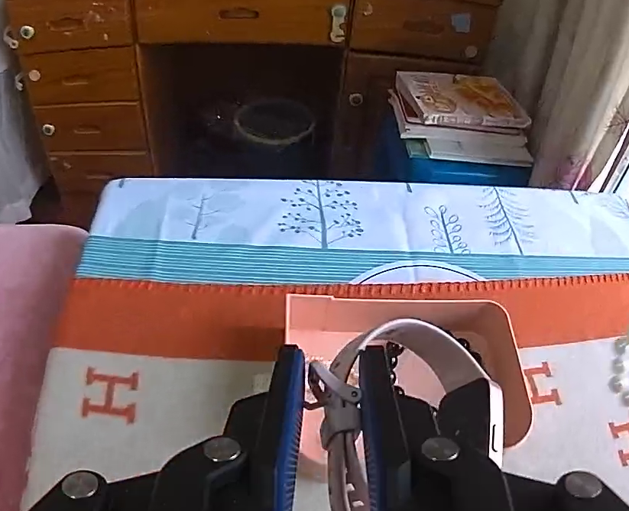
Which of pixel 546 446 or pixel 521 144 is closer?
pixel 546 446

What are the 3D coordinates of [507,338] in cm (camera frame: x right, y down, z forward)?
(15.3, 6.8, 35.0)

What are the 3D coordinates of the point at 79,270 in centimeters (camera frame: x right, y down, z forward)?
(-22.6, 1.7, 41.1)

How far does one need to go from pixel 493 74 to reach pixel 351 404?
1.12m

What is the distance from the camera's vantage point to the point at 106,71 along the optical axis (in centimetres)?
100.3

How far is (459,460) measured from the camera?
0.07 m

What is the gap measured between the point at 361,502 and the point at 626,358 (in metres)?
0.39

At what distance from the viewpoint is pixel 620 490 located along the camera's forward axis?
0.29 m

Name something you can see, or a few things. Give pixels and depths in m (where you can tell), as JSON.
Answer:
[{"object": "pink tray", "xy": [516, 385], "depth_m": 0.325}, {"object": "wooden desk", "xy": [254, 11], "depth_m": 0.922}, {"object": "pale pink wristwatch", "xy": [426, 354]}]

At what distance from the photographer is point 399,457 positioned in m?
0.08

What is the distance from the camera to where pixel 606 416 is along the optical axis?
341mm

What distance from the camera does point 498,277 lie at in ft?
1.45

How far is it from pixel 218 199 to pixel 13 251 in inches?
13.30

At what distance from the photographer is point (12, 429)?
41.6cm

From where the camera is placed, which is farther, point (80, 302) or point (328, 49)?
point (328, 49)

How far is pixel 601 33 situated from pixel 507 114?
11.11 inches

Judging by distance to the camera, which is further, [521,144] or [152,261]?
[521,144]

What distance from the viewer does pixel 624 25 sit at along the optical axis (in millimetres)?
523
